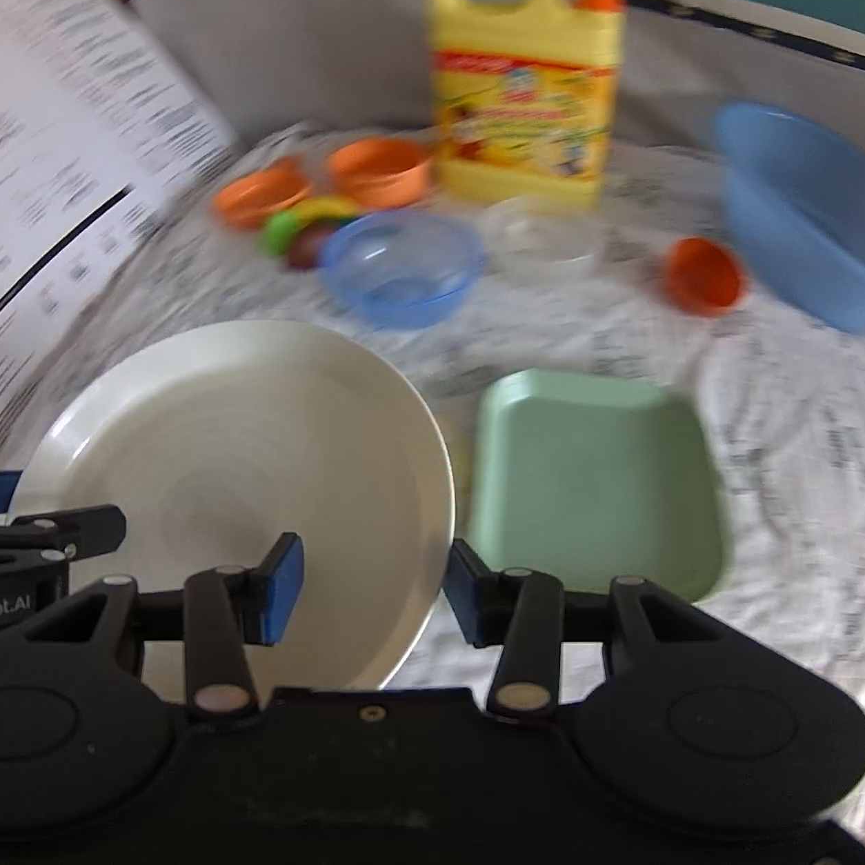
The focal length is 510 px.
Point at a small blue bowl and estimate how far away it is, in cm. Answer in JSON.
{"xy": [403, 265], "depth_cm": 38.3}
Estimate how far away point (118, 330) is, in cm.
39.6
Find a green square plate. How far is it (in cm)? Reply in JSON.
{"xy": [593, 479], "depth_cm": 26.7}
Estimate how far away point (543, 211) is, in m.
0.38
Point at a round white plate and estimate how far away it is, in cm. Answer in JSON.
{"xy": [241, 493], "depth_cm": 18.1}
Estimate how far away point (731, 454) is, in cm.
26.3
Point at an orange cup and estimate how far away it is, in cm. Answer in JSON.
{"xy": [707, 276], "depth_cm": 32.6}
